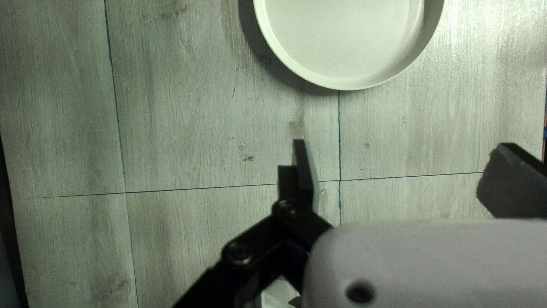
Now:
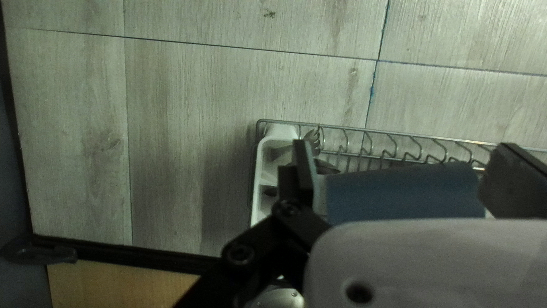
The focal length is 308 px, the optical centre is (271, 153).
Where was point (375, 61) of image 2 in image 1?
[338, 181]
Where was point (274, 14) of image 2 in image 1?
[252, 157]
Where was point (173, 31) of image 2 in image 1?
[168, 182]
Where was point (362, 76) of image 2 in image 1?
[330, 194]
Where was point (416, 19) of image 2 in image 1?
[363, 147]
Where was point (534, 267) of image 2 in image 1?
on the gripper
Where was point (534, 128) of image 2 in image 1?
[468, 212]
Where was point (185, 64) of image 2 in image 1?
[182, 206]
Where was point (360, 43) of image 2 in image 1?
[324, 170]
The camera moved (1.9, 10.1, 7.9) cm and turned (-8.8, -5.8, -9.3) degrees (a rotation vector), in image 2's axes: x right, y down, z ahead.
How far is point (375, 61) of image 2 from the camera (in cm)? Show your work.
Match in image 1: (338, 181)
Lens distortion: small
With the camera's turn undone = (338, 181) rotated by (8.8, 5.8, 9.3) degrees = (369, 147)
Parallax in y = 147 - 61 = 86 px
Pixels from centre = 147 - 153 = -6 px
Depth = (focal length * move down - pixels from centre * move ahead) / parallax = (308 * 10.1 - (-6) * 7.9) / 86 = (3110.8 - (-47.4)) / 86 = 3158.2 / 86 = 36.7 cm
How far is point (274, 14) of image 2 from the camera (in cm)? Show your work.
Match in image 1: (252, 157)
Lens distortion: small
With the camera's turn undone = (252, 157) rotated by (8.8, 5.8, 9.3) degrees = (287, 109)
Parallax in y = 109 - 14 = 95 px
Pixels from centre = 109 - 153 = -44 px
Depth = (focal length * move down - pixels from centre * move ahead) / parallax = (308 * 10.1 - (-44) * 7.9) / 95 = (3110.8 - (-347.6)) / 95 = 3458.4 / 95 = 36.4 cm
